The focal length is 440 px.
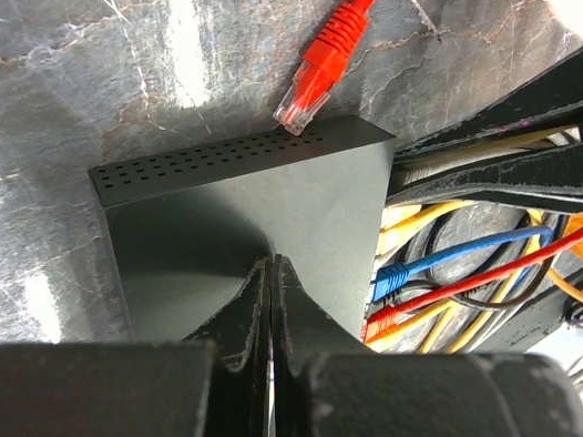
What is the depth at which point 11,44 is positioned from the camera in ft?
0.327

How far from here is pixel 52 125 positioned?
11.5 cm

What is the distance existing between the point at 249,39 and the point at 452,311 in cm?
27.3

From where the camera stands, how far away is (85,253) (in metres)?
0.143

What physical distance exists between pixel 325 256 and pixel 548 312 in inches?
18.40

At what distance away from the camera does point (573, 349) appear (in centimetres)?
73.0

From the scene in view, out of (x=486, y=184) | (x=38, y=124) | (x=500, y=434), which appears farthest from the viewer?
(x=486, y=184)

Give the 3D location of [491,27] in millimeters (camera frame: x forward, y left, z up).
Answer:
(189, -87, 83)

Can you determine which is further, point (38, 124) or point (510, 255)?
point (510, 255)

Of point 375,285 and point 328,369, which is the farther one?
point 375,285

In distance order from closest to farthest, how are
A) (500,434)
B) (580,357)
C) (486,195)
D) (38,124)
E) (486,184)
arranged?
(500,434)
(38,124)
(486,184)
(486,195)
(580,357)

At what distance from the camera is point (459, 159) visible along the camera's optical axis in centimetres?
15.2

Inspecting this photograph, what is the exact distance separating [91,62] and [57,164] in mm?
31

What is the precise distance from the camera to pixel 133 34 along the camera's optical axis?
0.372ft

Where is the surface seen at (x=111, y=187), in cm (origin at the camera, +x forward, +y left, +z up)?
(11.8, 5.0, 0.8)

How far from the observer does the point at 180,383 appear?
32mm

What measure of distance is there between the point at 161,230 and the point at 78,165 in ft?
0.106

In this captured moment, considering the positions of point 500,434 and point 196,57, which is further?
point 196,57

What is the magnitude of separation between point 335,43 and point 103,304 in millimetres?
123

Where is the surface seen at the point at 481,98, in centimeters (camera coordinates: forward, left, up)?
(21.3, -9.2, 5.9)

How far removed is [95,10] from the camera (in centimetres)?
10.5

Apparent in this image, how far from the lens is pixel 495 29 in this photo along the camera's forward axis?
19.1 cm
